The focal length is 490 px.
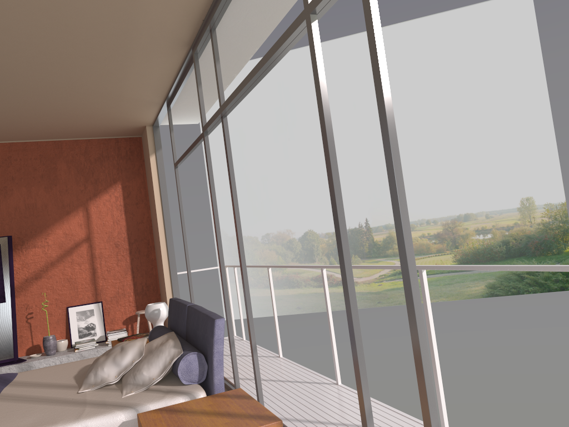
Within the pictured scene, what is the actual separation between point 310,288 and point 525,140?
1150cm

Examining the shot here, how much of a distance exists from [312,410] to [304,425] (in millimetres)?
265

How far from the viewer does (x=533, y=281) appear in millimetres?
20700

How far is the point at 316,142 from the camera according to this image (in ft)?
77.2

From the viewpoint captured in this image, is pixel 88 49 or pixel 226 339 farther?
pixel 226 339

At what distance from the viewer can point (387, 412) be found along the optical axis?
3398 mm

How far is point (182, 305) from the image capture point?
3.85m

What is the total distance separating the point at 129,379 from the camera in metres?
3.04

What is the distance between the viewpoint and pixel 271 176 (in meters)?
24.2

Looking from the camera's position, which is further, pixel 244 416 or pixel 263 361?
pixel 263 361

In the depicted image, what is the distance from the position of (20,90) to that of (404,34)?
20.4 m

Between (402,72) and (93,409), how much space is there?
2200 cm

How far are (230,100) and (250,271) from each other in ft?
69.8

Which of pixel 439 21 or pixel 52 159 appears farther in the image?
pixel 439 21

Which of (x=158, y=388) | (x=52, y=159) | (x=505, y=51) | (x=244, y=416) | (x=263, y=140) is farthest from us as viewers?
(x=263, y=140)

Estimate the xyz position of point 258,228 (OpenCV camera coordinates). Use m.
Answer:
(-1.28, 0.73, 24.35)

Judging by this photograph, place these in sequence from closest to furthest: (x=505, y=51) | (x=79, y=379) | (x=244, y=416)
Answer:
1. (x=244, y=416)
2. (x=79, y=379)
3. (x=505, y=51)

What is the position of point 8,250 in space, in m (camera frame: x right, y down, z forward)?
(-3.49, 0.47, 6.23)

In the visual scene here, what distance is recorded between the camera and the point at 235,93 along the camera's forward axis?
11.2 feet

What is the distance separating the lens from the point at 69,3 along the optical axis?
3406 mm

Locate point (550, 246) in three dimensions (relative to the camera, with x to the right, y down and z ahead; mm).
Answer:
(11092, 1353, 20513)

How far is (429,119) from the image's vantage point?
22.0 meters

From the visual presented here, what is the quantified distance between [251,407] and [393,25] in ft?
74.9
